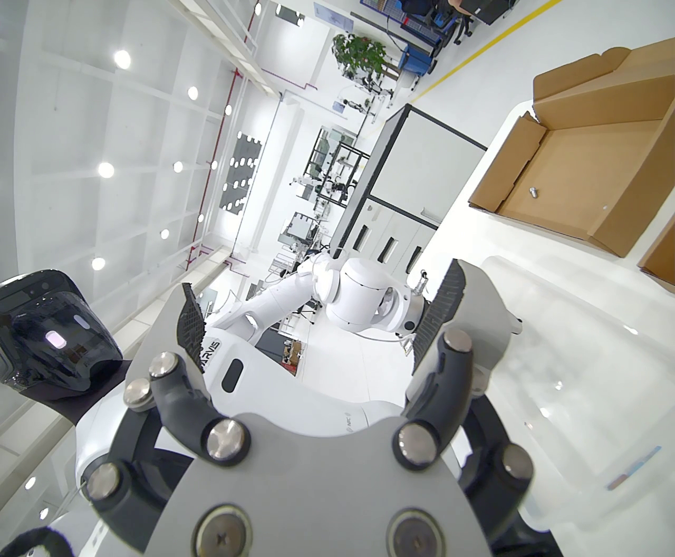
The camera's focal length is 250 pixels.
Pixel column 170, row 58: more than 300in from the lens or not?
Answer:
no
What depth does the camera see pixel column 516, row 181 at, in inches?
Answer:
The depth is 21.5in.
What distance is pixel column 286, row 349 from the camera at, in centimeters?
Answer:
That's 533.8cm.
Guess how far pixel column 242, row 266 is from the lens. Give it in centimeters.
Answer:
633.4cm, roughly.
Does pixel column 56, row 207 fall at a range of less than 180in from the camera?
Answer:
yes
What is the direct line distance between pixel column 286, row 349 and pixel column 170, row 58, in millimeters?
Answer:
The distance is about 5225mm.
